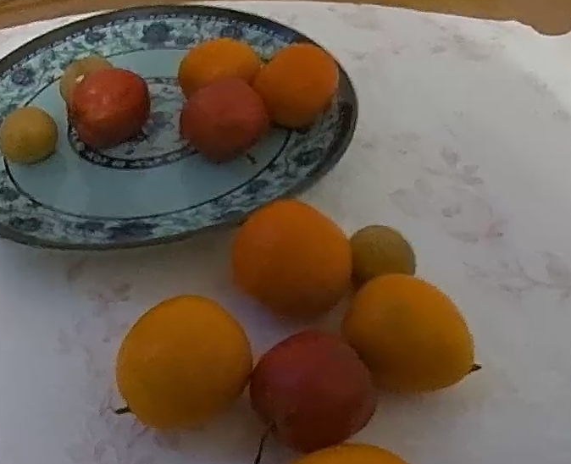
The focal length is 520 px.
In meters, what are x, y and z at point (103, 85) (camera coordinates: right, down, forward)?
(-0.069, -0.059, 0.188)

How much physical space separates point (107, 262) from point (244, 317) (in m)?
0.05

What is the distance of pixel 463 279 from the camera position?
0.18m

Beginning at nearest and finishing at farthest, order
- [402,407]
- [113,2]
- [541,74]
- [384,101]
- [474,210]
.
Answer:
[402,407] < [474,210] < [384,101] < [541,74] < [113,2]

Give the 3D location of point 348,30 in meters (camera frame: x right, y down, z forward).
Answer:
(0.036, -0.128, 0.307)

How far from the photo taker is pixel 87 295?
0.526 feet

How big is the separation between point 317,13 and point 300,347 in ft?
0.86

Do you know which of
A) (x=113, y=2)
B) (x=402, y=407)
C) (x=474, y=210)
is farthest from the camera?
(x=113, y=2)

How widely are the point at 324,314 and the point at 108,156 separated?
0.11 m

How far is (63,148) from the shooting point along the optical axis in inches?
7.92

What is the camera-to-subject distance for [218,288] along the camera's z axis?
0.17 metres

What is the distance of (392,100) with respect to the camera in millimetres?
255

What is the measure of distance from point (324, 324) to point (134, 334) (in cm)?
6.0

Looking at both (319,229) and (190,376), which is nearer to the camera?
(190,376)

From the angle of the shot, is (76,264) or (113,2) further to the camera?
(113,2)

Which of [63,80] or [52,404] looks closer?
[52,404]

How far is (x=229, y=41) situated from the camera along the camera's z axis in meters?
0.21

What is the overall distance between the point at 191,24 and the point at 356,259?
0.585ft

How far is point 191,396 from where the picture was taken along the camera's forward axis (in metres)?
0.12

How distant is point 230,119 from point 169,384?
10.2cm

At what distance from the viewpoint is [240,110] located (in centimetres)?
18.7

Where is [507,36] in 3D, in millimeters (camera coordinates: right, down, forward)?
(155, -152, 342)

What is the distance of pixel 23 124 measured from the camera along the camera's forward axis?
0.18 meters
